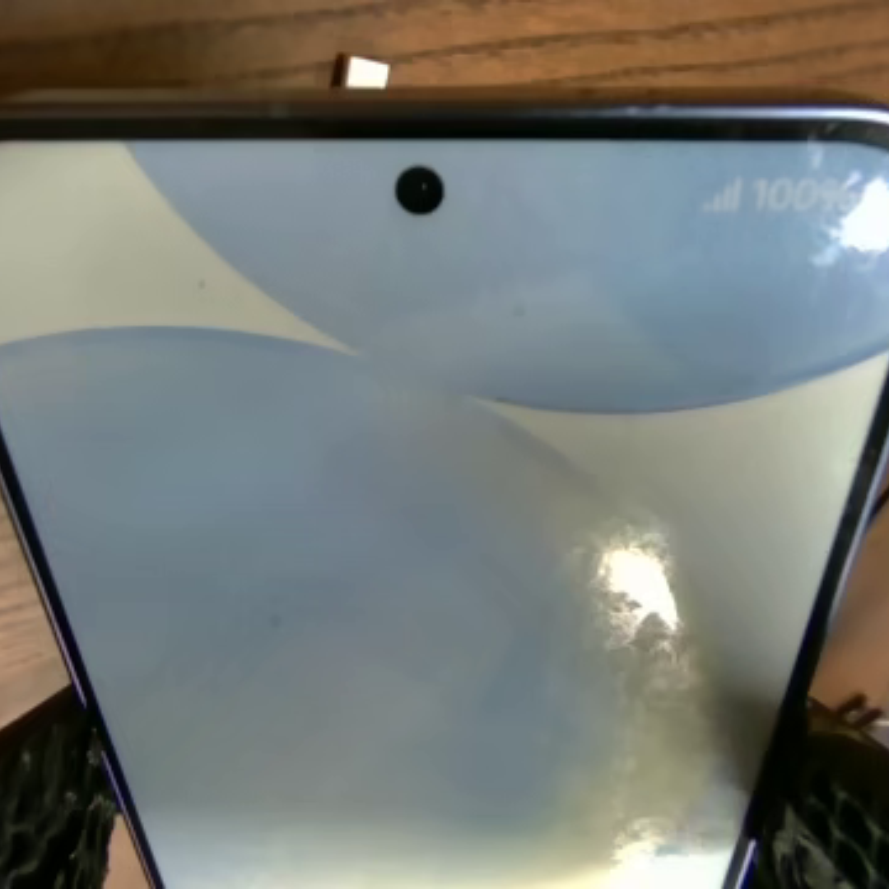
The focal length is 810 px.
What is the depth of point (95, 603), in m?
0.08
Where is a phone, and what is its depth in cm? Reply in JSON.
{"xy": [438, 366], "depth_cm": 6.4}
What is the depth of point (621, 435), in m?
0.07
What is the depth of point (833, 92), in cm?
21.0
